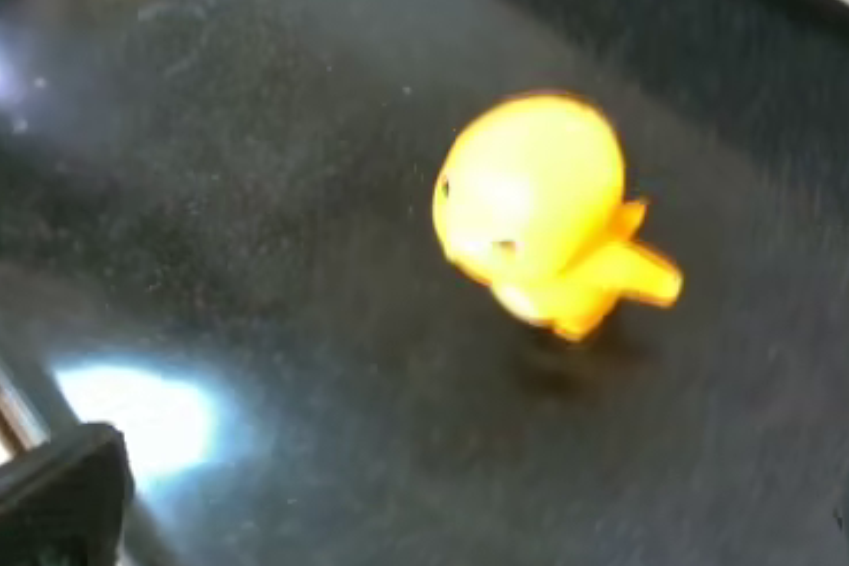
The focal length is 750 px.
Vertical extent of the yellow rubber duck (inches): 5.2
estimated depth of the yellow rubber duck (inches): 9.7
